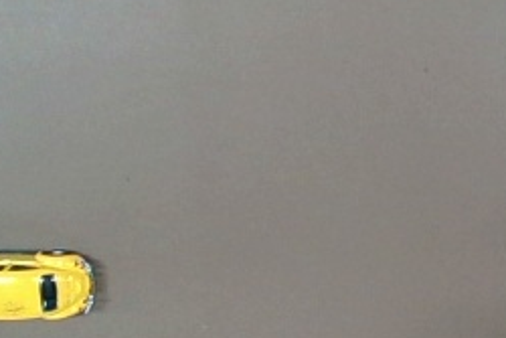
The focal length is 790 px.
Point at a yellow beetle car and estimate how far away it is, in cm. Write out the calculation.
Location: (47, 284)
Edge pixels: (15, 251), (15, 318)
Size in pixels = 318 − 251 = 67 px
True size ≈ 4.5 cm
Depth = focal length × true size ÷ size in pixels = 790 × 4.5 ÷ 67 = 53.1 cm
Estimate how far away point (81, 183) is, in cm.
54.2
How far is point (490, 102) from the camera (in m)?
0.53
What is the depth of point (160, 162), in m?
0.54
